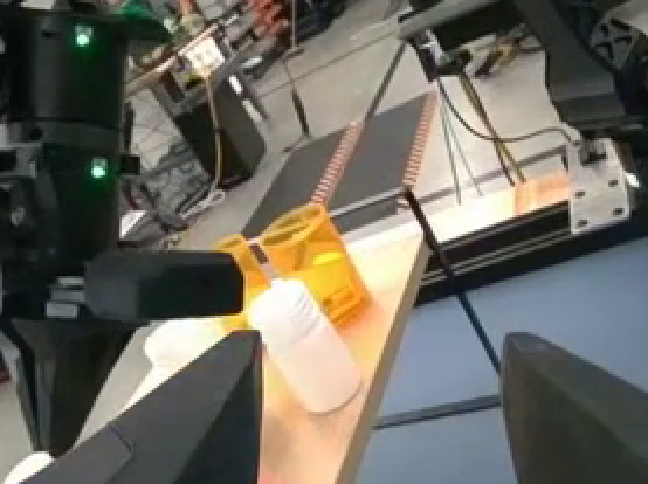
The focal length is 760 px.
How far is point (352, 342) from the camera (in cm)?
41.6
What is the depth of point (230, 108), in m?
4.296
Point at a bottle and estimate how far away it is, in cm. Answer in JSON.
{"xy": [305, 344], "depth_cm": 36.0}
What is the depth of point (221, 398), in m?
0.080
